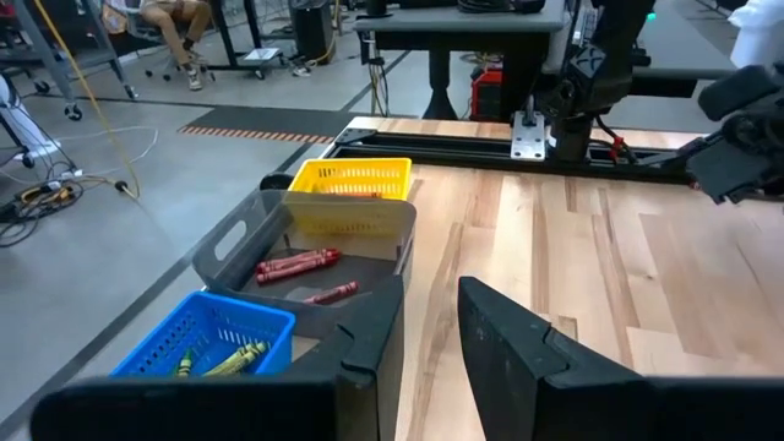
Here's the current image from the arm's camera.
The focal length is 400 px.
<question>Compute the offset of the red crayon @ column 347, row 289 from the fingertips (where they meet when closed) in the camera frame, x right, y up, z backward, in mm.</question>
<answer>(-62, -51, -315)</answer>
